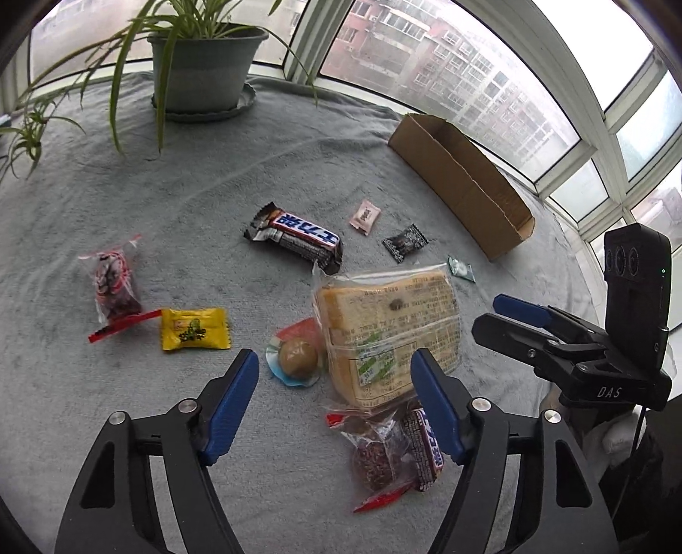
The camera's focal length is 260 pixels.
Query: Which has the lower depth value, the spot at pixel (212, 255) or the spot at pixel (464, 129)?
Result: the spot at pixel (212, 255)
Query: Estimate the distance from the camera to the spot at pixel (449, 359). I need it in m. No need to be exact.
Result: 0.18 m
Query: Now find how far the spot at pixel (282, 379) is from the spot at pixel (404, 82). I need it in m. No need to be exact.
Result: 0.56 m
Query: Tell me how much more distant the spot at pixel (155, 163) is than the spot at pixel (282, 379). I need it in m. No need to be exact.
Result: 0.04 m
